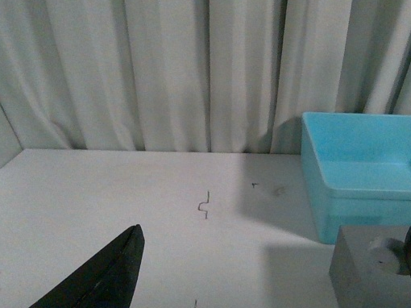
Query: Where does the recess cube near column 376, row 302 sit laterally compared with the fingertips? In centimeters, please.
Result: 11.8 centimeters right
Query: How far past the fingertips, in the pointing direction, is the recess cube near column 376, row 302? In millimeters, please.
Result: Roughly 112 millimeters
